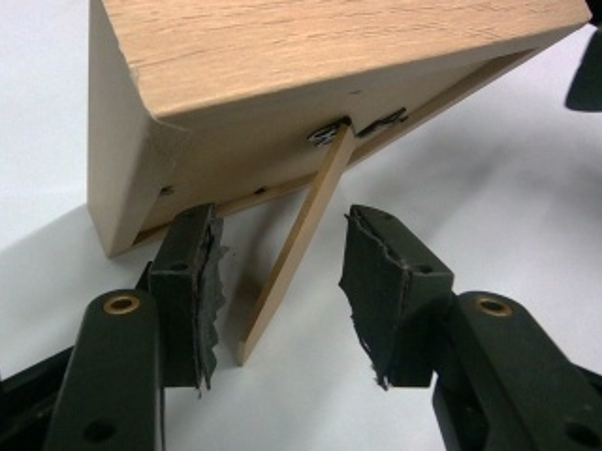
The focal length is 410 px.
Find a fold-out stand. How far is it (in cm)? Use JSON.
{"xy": [337, 158], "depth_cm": 11.4}
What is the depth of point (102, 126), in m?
0.076
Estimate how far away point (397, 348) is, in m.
0.079
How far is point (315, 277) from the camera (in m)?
0.176
